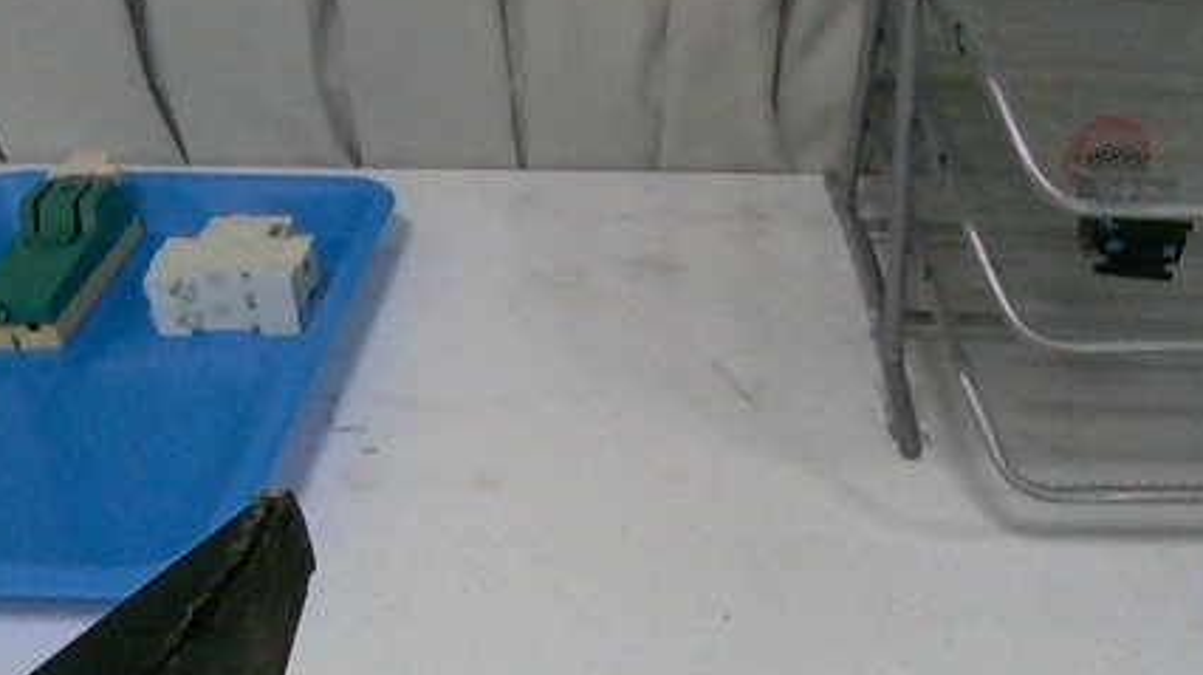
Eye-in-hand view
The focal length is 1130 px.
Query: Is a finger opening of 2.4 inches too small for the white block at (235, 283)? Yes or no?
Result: yes
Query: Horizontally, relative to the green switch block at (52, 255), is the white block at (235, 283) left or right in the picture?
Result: right
